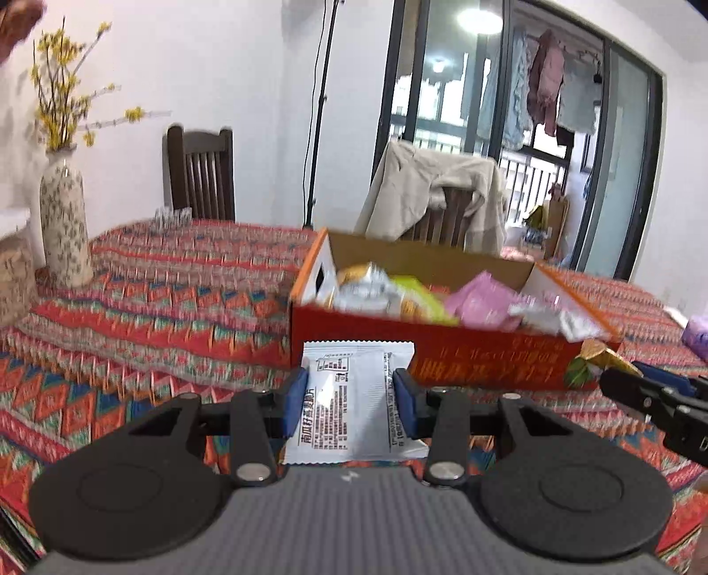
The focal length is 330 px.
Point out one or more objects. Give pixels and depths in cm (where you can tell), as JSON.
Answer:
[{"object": "flowered vase", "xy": [63, 221]}, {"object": "white snack packet", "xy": [354, 400], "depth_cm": 14.3}, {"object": "patterned red tablecloth", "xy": [155, 309], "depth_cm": 33.4}, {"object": "red cardboard box", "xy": [486, 358], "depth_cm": 25.9}]

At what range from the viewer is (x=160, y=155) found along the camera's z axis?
0.69 m

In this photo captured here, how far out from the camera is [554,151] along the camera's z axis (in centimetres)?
323.9

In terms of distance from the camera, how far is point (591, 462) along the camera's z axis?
0.05 metres

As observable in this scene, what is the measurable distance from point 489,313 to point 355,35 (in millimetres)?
1889

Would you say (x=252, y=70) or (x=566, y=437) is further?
(x=252, y=70)

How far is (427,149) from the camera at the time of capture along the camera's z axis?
1141 millimetres

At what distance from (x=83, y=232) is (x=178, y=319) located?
0.21 metres

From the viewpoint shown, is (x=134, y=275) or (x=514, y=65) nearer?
(x=134, y=275)

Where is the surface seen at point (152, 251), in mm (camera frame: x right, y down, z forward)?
(-340, -75, 491)

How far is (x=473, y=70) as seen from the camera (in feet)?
5.54

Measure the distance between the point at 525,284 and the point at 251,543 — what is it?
0.52 m

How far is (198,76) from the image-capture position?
75.4 cm

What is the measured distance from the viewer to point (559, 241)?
3444 mm

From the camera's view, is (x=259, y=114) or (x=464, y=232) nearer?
(x=464, y=232)

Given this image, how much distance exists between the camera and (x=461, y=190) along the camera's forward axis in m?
1.16

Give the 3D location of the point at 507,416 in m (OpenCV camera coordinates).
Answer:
(0.044, 0.034, 0.081)

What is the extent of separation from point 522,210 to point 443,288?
3942 millimetres
